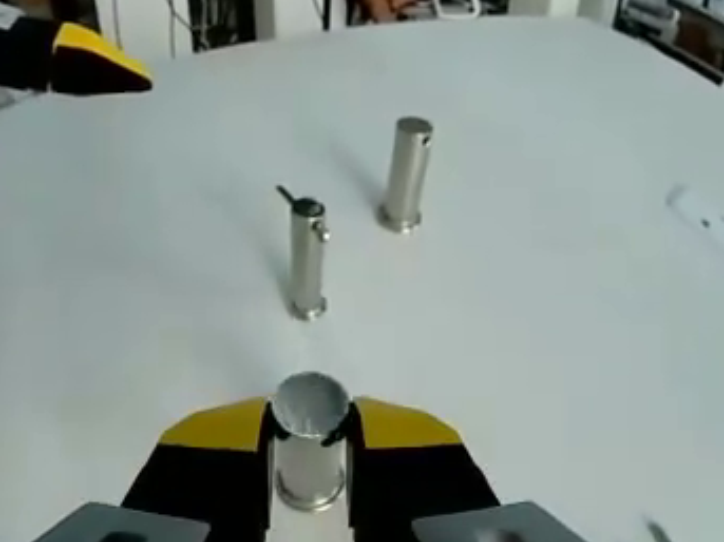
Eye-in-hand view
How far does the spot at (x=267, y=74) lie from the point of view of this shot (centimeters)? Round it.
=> about 41 cm
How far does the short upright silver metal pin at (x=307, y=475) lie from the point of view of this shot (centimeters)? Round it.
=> about 13 cm
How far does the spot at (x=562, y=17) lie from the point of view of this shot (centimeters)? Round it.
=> about 77 cm
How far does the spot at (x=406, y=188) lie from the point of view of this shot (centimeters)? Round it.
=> about 24 cm
